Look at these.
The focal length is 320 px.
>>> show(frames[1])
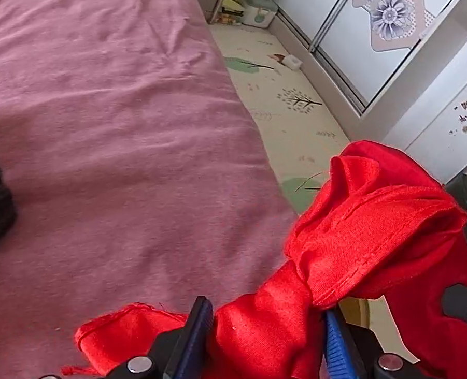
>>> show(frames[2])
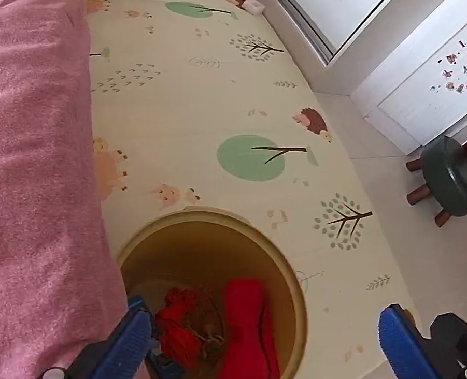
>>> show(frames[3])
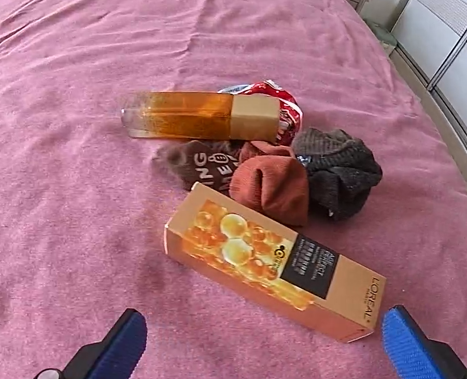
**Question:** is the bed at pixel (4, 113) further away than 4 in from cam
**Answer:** yes

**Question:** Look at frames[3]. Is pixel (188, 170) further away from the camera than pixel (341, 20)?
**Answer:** no

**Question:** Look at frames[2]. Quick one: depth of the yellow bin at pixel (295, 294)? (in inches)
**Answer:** approx. 17.4 in

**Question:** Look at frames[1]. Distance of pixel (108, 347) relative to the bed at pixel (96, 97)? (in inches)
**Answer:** approx. 9.3 in

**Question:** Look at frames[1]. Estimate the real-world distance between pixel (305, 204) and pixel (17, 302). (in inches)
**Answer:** approx. 37.4 in

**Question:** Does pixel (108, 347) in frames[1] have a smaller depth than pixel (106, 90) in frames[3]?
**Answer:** yes

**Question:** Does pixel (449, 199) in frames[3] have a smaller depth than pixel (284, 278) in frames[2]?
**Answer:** yes

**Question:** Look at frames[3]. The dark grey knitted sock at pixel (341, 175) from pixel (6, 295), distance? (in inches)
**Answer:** approx. 9.1 in

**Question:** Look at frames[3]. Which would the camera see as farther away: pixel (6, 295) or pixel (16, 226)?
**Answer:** pixel (16, 226)

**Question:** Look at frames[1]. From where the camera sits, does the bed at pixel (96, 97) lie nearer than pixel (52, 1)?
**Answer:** yes

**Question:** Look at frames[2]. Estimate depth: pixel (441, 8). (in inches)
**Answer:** approx. 33.0 in

